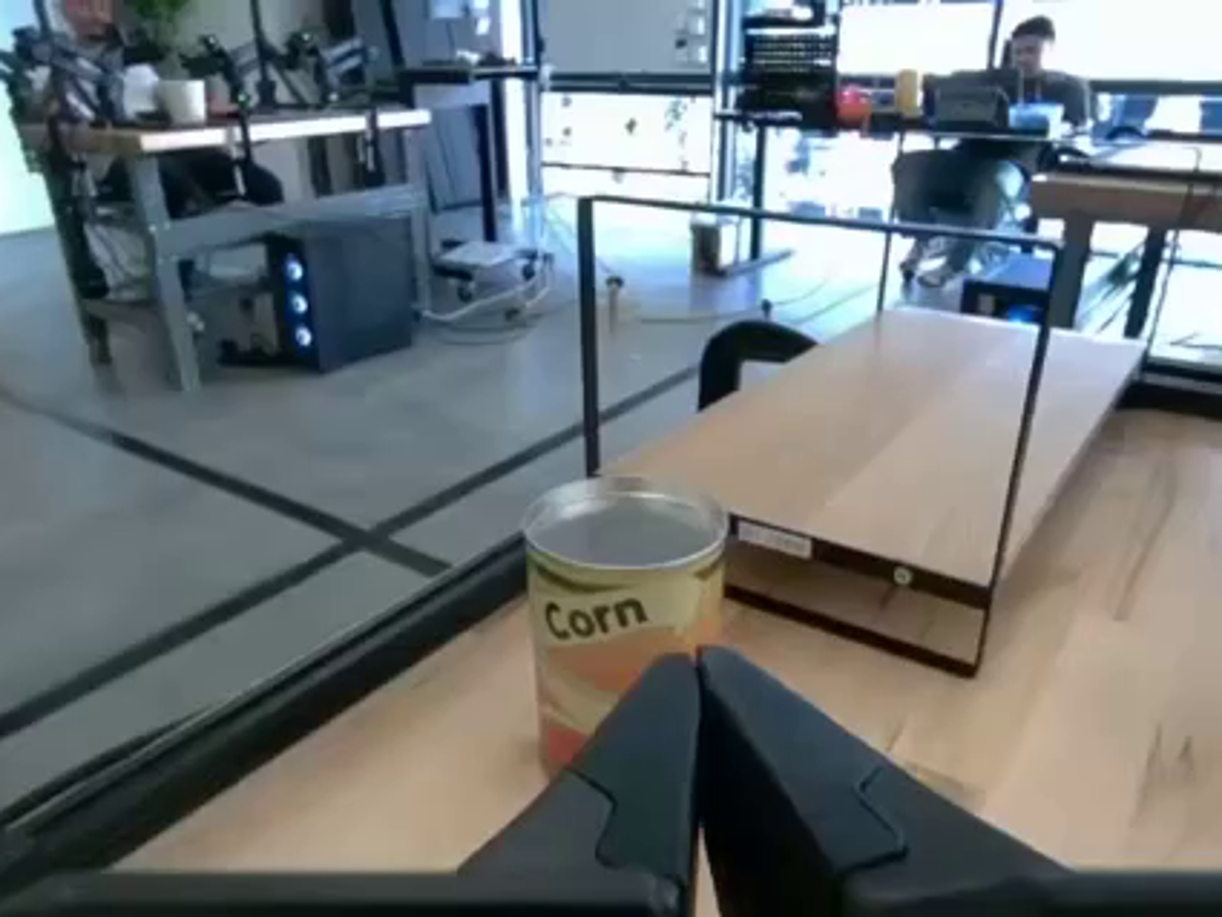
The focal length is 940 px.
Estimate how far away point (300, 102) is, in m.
3.355
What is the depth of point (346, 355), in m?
3.240
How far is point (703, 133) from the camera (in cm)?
398.6
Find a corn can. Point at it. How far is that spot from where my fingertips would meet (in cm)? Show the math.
Where the fingertips would meet: at (690, 688), depth ≈ 11.0 cm
Corn can: at (631, 622), depth ≈ 28.9 cm
Forward = object depth − fingertip depth = 28.9 − 11.0 = 17.9 cm
Right of the fingertips ≈ -0.2 cm
Down from the fingertips ≈ 1.1 cm
Distance = √(forward² + right² + down²) = √(17.9² + (-0.2)² + 1.1²) = 17.9 cm
